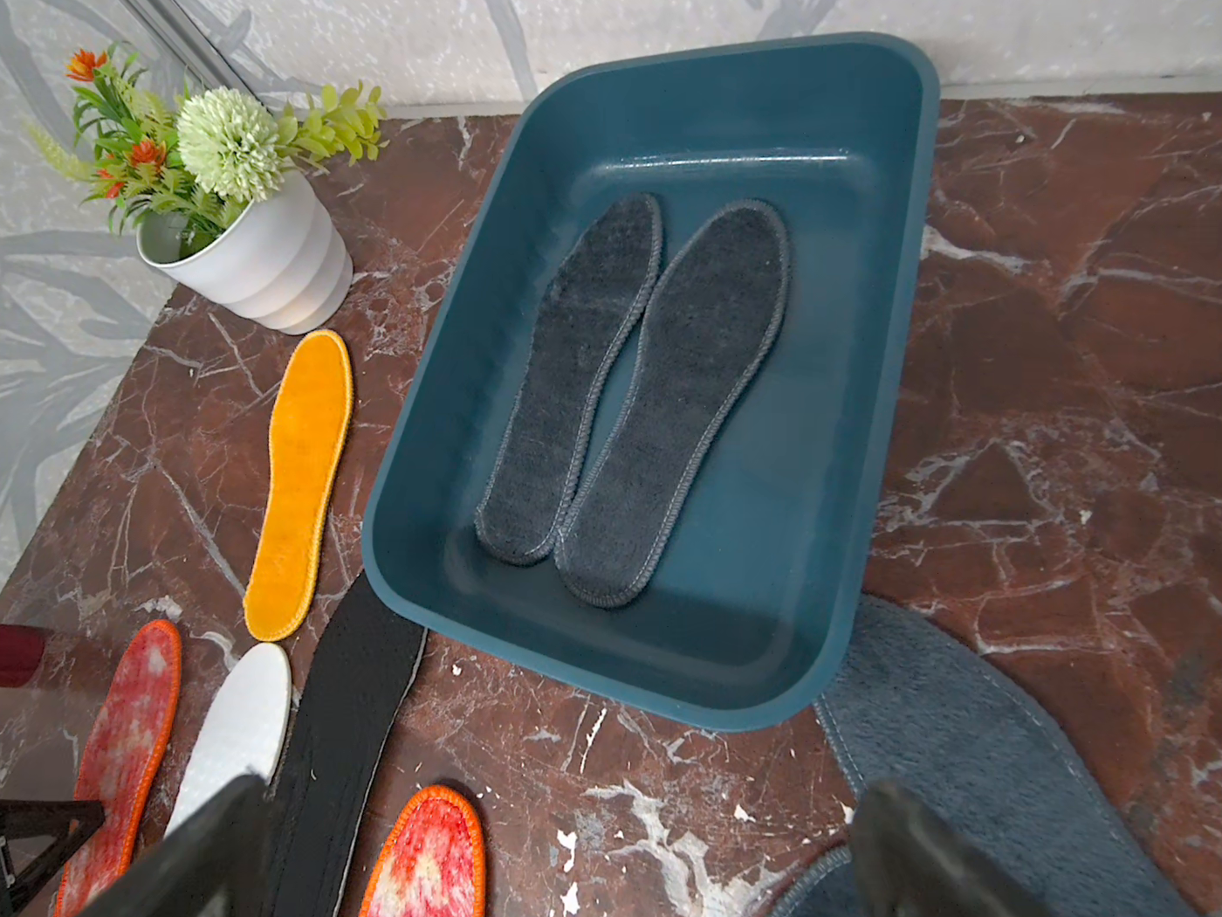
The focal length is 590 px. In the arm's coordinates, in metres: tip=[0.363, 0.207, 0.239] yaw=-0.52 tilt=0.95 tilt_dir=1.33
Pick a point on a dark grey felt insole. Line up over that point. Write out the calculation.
Dark grey felt insole: pixel (607, 274)
Spot straight below the gripper: (728, 777)
Error right in the picture: about -0.045 m
Error up in the picture: about 0.285 m
Picture right, in the arm's axes = (cos(yaw), sin(yaw)) = (cos(-0.52), sin(-0.52)) = (0.868, -0.497)
Picture up, in the arm's axes = (-sin(yaw), cos(yaw)) = (0.497, 0.868)
Move = error right * picture right + error up * picture up = -0.045 * (0.868, -0.497) + 0.285 * (0.497, 0.868) = (0.103, 0.270) m
New position = tip + move = (0.363, 0.207) + (0.103, 0.270) = (0.466, 0.477) m
Length of the move = sqrt(0.103^2 + 0.270^2) = 0.289 m
Lined up before the move (within 0.02 m)? 0.289 >= 0.02, so no
